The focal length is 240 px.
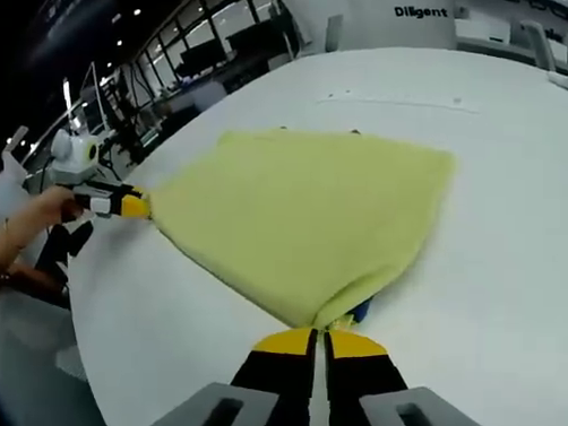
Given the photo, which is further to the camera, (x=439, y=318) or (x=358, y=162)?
(x=358, y=162)

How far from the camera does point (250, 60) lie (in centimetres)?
195.6

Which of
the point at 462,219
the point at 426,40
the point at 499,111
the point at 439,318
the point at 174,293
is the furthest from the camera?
the point at 426,40

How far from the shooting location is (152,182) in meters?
0.430

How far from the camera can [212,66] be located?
239.8cm

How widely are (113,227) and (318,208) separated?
1.302 feet

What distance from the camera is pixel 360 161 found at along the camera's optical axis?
227 mm

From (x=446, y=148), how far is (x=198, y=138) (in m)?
0.482

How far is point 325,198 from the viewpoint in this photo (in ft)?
0.676

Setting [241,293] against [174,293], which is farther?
[174,293]

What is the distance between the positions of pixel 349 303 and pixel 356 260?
32 mm

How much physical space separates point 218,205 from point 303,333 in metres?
0.194

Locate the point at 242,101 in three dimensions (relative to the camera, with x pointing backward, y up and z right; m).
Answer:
(-0.609, 0.311, -0.122)

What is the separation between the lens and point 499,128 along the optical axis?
0.649ft

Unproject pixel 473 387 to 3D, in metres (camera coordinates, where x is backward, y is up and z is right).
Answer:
(-0.071, -0.095, 0.098)

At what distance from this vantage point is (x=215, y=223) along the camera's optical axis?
0.241 m

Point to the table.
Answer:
(528, 219)

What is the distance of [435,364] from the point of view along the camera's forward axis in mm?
92
